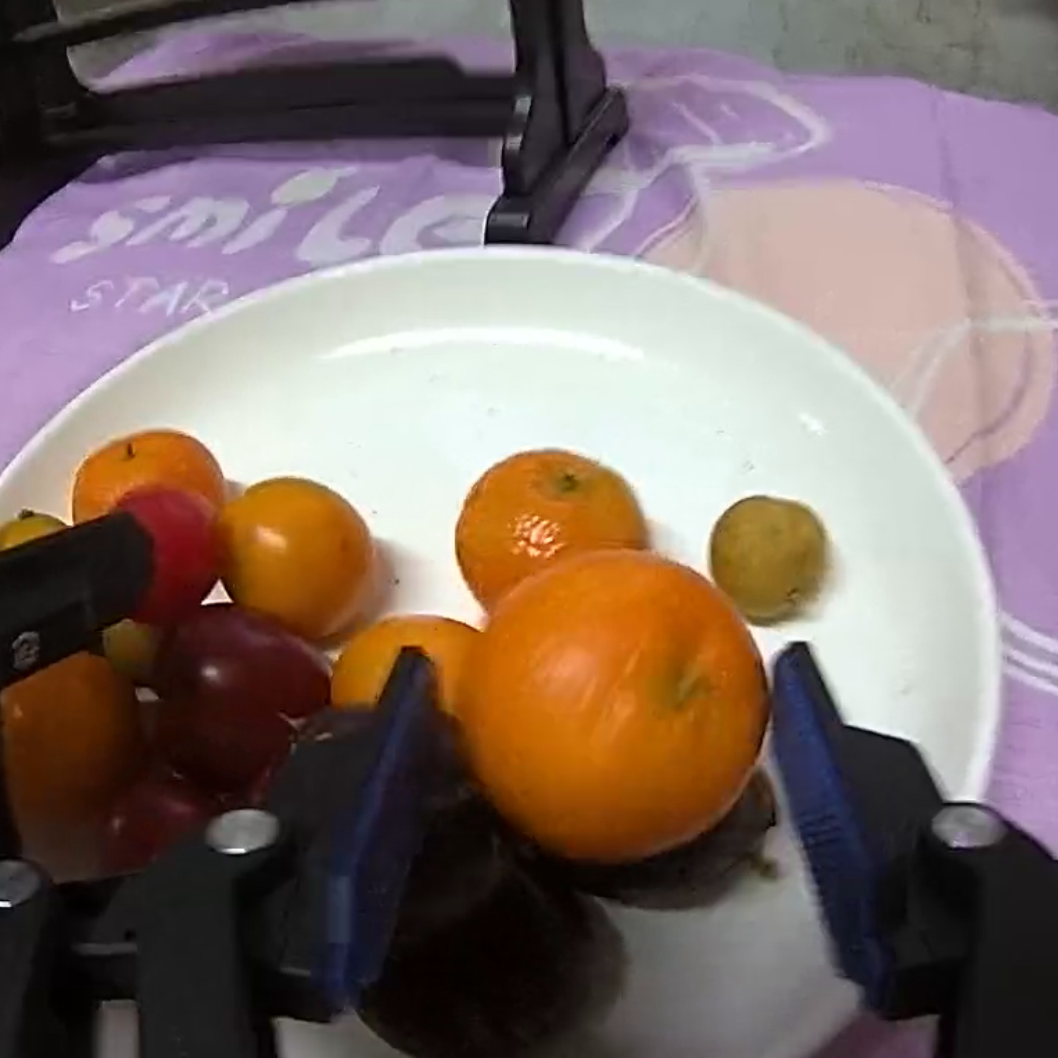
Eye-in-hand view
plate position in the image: <483, 363>
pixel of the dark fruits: <483, 960>
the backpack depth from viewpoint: not found
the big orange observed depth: 93 millimeters
